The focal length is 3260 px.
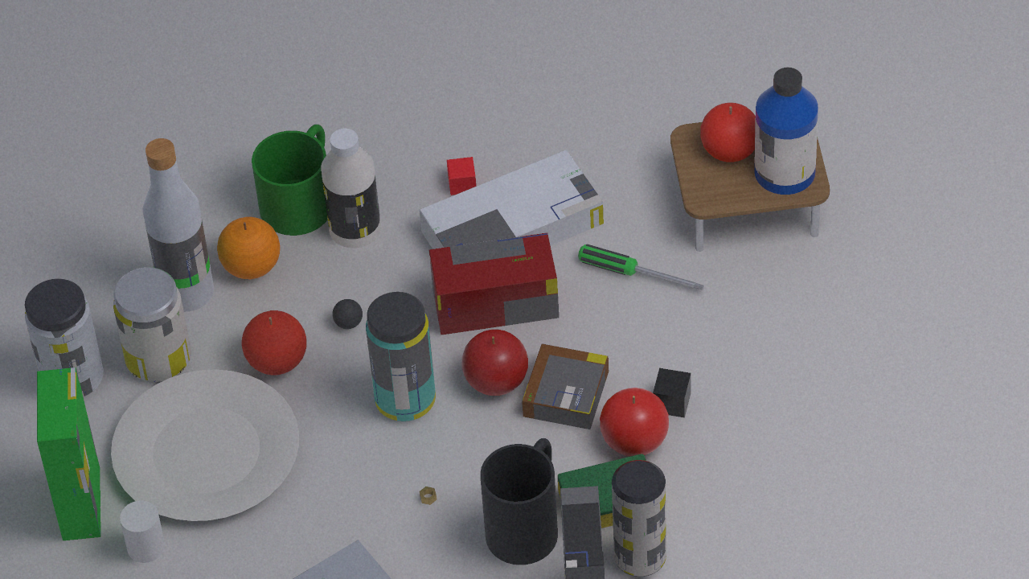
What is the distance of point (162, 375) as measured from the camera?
3466 millimetres

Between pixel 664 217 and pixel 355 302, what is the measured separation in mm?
361

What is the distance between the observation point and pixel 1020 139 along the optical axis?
3.65m

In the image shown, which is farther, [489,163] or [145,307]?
[489,163]

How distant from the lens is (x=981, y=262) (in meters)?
3.54

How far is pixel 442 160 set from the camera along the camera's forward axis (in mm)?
3664

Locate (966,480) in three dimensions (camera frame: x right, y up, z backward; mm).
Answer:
(465, -196, -3353)

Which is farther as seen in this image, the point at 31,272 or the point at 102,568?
the point at 31,272

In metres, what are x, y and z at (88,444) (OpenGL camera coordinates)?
(-0.434, -0.157, -3.318)

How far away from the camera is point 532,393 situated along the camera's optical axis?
3412mm

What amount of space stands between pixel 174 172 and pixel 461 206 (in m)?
0.34

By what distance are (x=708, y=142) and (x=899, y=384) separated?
0.34m

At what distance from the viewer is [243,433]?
11.240ft

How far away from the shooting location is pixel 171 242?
345.0 cm

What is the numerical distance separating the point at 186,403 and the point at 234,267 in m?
0.17

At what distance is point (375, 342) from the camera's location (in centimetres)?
333.8

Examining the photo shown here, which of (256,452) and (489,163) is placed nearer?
(256,452)
